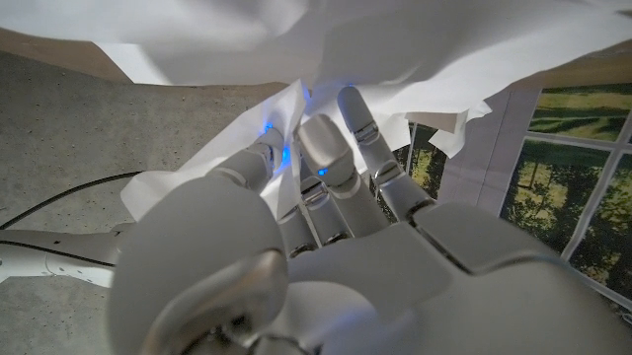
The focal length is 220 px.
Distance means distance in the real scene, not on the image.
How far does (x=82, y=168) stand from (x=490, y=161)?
3.463 ft

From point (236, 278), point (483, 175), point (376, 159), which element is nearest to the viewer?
point (236, 278)

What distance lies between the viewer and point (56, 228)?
63.0 cm

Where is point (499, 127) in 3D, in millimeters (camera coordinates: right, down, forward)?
(406, -109, 474)

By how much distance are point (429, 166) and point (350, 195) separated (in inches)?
24.93

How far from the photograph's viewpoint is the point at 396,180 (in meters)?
0.115

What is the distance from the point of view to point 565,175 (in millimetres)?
387

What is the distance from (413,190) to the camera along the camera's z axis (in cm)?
10.6

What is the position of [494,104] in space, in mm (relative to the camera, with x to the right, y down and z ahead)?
(400, -158, 479)

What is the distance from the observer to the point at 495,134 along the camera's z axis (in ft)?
1.579

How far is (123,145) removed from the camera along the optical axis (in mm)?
637

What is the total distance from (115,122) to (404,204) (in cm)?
80.5

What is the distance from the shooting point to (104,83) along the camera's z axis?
0.591m

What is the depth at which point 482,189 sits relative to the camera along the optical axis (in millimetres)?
515

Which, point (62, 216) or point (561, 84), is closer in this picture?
point (561, 84)

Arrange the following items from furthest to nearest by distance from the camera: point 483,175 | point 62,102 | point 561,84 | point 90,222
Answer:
point 90,222
point 62,102
point 483,175
point 561,84

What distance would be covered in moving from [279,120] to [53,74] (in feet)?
2.575

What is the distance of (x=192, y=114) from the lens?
679 mm

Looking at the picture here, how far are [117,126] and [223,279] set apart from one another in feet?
2.635

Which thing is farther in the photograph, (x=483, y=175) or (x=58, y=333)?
(x=58, y=333)

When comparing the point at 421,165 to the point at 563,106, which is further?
the point at 421,165

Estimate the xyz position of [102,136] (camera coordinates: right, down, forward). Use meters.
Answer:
(-0.586, -0.119, 0.616)

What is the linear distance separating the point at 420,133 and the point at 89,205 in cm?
100.3
